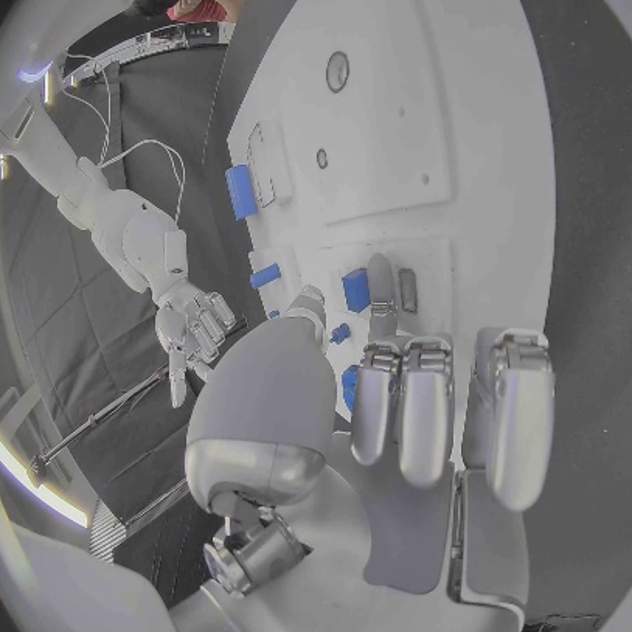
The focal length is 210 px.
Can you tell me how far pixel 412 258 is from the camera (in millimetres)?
114

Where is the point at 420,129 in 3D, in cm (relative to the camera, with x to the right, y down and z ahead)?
(5.0, -7.6, 8.2)

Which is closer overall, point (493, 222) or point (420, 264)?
point (493, 222)

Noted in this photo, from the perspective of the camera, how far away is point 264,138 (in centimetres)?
18.3

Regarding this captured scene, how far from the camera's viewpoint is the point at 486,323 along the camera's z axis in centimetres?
9.3

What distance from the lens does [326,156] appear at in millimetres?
140

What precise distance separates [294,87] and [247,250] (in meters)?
0.32

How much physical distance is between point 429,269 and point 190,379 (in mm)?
1234

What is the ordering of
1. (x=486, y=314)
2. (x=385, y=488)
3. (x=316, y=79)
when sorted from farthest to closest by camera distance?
(x=316, y=79) > (x=486, y=314) > (x=385, y=488)

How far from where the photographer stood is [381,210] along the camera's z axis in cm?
12.0

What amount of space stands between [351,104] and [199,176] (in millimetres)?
1092

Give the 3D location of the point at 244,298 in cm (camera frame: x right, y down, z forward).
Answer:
(-22.2, -4.2, 63.8)

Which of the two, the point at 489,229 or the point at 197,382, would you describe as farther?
the point at 197,382

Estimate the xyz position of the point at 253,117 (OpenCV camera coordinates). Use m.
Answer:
(-0.086, -0.204, 0.224)

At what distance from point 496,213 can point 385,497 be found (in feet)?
0.36

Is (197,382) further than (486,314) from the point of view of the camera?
Yes

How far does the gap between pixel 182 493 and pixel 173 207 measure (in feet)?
3.85

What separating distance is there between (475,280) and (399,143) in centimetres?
7.3

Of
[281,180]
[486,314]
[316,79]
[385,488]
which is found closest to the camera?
[385,488]

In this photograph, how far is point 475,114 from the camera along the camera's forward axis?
0.06 meters

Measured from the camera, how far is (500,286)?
80mm

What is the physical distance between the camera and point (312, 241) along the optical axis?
0.21 meters

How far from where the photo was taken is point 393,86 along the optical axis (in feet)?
0.27
